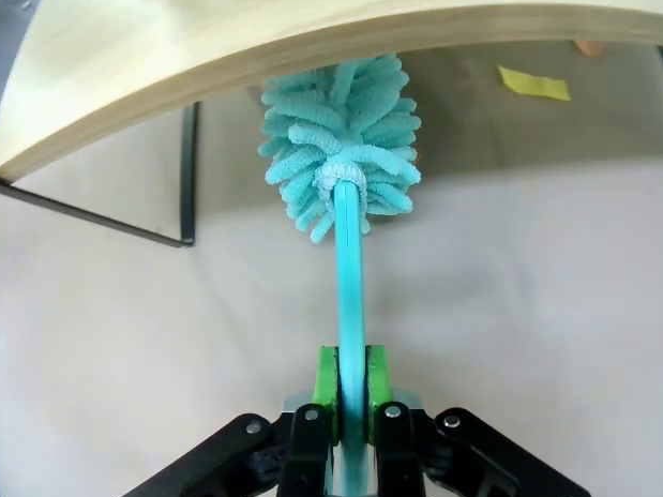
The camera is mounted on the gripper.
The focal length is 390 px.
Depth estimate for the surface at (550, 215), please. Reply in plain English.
Approximately 20.3 centimeters.
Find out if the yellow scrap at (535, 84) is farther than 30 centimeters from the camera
No.
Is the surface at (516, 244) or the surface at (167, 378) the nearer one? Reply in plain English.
The surface at (516, 244) is in front.
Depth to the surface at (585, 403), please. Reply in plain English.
It's roughly 17.8 centimeters from the lens.
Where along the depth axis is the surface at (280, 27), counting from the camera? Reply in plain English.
Depth: 8.6 centimeters.
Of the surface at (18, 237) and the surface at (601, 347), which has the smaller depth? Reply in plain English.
Going with the surface at (601, 347).
